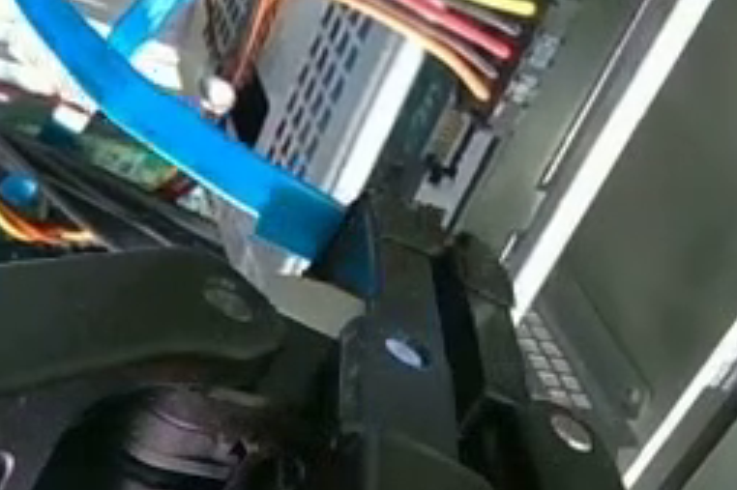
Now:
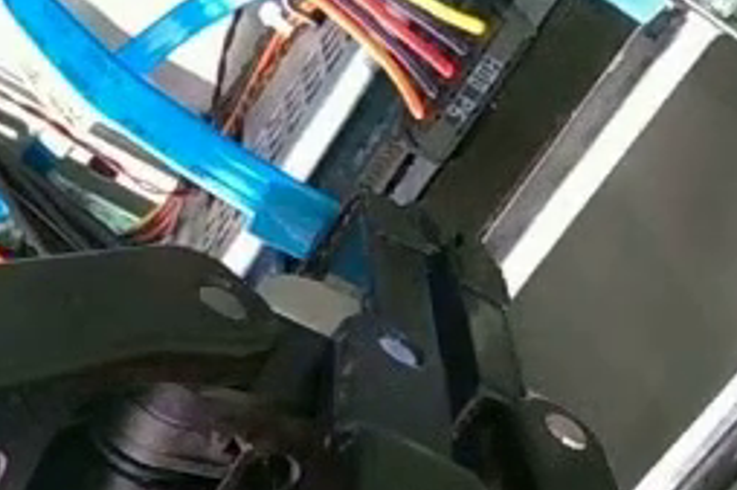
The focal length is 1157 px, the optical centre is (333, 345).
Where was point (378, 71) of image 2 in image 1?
[428, 57]
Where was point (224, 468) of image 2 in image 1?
on the gripper
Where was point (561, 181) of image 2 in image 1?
[610, 112]
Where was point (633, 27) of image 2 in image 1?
out of view
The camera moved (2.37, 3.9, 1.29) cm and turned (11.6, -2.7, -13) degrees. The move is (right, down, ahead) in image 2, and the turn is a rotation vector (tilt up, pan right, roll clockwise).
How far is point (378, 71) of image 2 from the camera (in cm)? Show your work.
Match in image 1: (428, 57)
Lens distortion: small
Corrected for the turn = (428, 57) rotated by (-11.6, 2.7, 13) degrees = (515, 328)
Parallax in y = 328 - 71 = 257 px
Pixels from centre = 328 - 345 = -17 px
Depth = (focal length * move down - pixels from centre * move ahead) / parallax = (1157 * 3.9 - (-17) * 1.29) / 257 = (4512.3 - (-21.93)) / 257 = 4534.23 / 257 = 17.6 cm
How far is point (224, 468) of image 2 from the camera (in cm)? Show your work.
Match in image 1: it moves with the camera, so can't triangulate
Estimated depth ≈ 11.2 cm
